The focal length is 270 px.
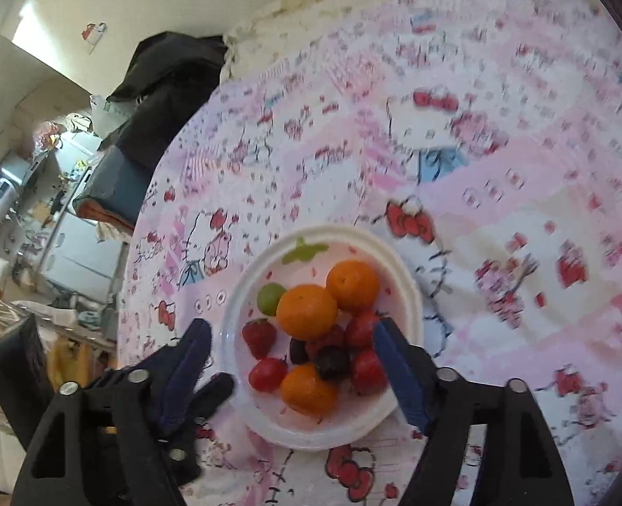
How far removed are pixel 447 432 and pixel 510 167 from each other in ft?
0.671

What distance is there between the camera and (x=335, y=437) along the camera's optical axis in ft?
0.524

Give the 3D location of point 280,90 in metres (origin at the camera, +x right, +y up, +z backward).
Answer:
(-0.054, 0.318, -0.451)

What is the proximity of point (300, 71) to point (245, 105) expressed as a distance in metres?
0.154

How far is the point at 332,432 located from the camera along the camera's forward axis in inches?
6.50

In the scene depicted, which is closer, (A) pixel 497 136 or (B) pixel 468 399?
(B) pixel 468 399

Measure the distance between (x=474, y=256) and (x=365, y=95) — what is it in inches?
10.02

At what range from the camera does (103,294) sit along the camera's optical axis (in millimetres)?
1906

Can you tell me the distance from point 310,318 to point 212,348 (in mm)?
161

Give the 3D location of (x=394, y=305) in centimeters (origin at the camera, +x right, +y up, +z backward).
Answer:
(6.3, -4.0, -19.3)

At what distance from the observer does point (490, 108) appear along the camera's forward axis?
190 millimetres

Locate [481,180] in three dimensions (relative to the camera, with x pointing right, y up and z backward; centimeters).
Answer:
(13.9, 5.8, -17.9)

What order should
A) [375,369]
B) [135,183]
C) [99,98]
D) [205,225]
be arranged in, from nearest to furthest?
[375,369], [205,225], [135,183], [99,98]

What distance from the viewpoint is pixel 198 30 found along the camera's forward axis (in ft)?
3.091

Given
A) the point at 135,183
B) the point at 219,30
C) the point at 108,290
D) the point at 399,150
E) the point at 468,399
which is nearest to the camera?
the point at 468,399

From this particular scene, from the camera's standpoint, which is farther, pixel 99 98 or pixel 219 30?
pixel 219 30

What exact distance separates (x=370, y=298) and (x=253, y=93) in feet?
1.903

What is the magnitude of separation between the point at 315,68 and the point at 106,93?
1.511 m

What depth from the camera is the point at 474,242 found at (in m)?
0.170

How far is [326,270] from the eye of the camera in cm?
24.9

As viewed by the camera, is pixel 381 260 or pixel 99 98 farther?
pixel 99 98

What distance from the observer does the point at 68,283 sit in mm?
1598

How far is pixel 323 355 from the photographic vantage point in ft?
0.602
